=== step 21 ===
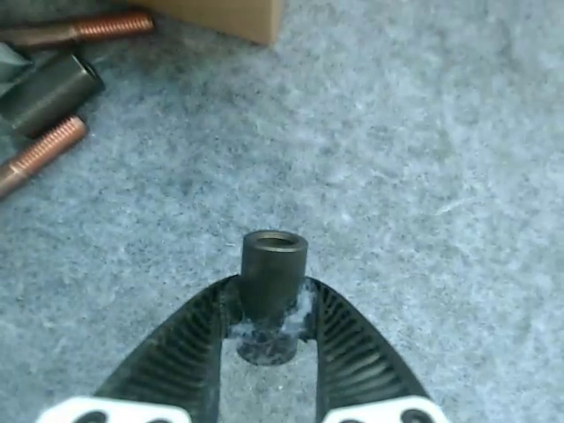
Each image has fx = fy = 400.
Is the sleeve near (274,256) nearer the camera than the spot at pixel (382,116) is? yes
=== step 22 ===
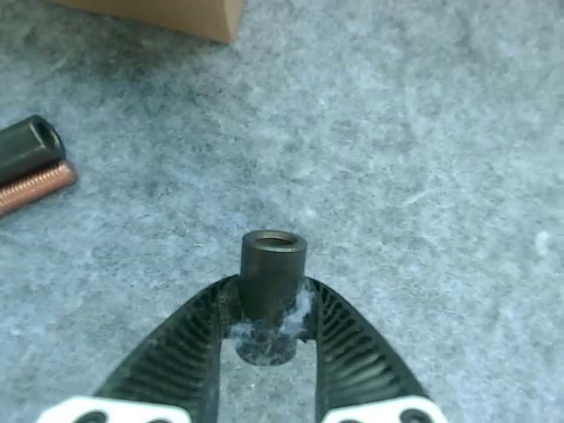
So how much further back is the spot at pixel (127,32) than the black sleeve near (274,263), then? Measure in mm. 53 mm
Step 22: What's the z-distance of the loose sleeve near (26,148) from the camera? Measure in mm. 140 mm
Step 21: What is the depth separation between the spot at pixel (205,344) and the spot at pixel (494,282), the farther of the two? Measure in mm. 58 mm
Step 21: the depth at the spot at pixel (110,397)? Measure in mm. 76 mm
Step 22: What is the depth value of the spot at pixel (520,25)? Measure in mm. 161 mm
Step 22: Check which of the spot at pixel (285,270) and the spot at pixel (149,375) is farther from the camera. the spot at pixel (285,270)
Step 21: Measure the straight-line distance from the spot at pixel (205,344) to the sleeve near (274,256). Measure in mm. 27 mm
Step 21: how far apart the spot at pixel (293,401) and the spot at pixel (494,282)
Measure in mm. 89 mm
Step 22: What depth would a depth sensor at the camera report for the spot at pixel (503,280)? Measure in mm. 154 mm
